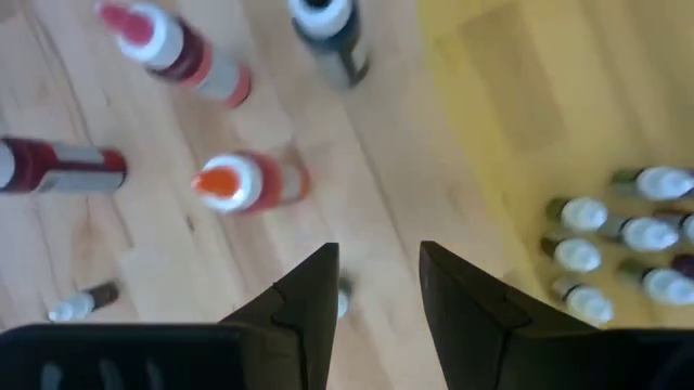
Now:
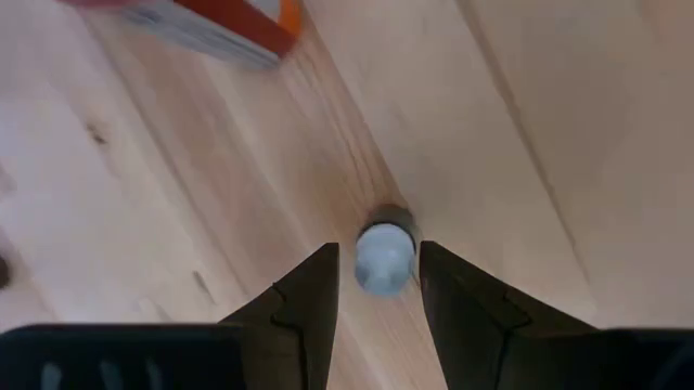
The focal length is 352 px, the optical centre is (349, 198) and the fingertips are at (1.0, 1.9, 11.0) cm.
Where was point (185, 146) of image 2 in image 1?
[239, 237]
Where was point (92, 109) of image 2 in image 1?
[191, 211]
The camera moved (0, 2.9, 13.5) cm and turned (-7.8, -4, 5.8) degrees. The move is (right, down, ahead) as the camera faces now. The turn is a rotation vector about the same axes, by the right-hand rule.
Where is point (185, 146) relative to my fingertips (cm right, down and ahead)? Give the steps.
In image 1: (239, 237)
Lens distortion: small
Without the rotation = (239, 237) rotated by (7.8, 4, -5.8) degrees = (268, 198)
Parallax in x = 268 − 185 = 83 px
Pixels from centre = 268 − 349 = -81 px
Depth = (focal length × move right − pixels from centre × move ahead) / parallax = (352 × 0 − (-81) × 13.5) / 83 = (0 − (-1093.5)) / 83 = 1093.5 / 83 = 13.2 cm
Right of the camera = (x − centre x) × depth / focal length = (185 − 349) × 13.2 / 352 = -6.1 cm
Down from the camera = (y − centre y) × depth / focal length = (146 − 198) × 13.2 / 352 = -1.9 cm
Offset = (right, down, depth) − fingertips = (-6.1, -1.9, 13.2) − (1.0, 1.9, 11.0) = (-7.1, -3.8, 2.2) cm
Would the fingertips close on that exact spot? no
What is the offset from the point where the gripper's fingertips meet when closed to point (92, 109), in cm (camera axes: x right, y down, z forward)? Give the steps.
In image 1: (191, 211)
Lens distortion: small
Without the rotation = (191, 211) rotated by (7.8, 4, -5.8) degrees = (219, 178)
Parallax in x = 219 − 92 = 127 px
Pixels from centre = 219 − 349 = -130 px
Depth = (focal length × move right − pixels from centre × move ahead) / parallax = (352 × 0 − (-130) × 13.5) / 127 = (0 − (-1755)) / 127 = 1755 / 127 = 13.8 cm
Right of the camera ≈ -10.2 cm
Down from the camera ≈ -3.5 cm
Offset = (right, down, depth) − fingertips = (-10.2, -3.5, 13.8) − (1.0, 1.9, 11.0) = (-11.2, -5.4, 2.8) cm
Would the fingertips close on that exact spot? no
